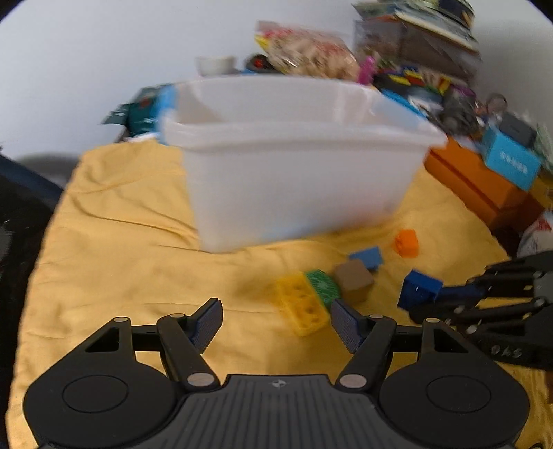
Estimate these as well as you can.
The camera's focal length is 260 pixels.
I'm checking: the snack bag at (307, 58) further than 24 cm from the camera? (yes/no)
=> Yes
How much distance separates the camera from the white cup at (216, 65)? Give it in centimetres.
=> 46.9
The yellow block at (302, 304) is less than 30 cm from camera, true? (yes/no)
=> Yes
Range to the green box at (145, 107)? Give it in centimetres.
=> 44.3
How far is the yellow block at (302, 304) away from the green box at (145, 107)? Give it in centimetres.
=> 51.5
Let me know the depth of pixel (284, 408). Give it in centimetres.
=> 5.0
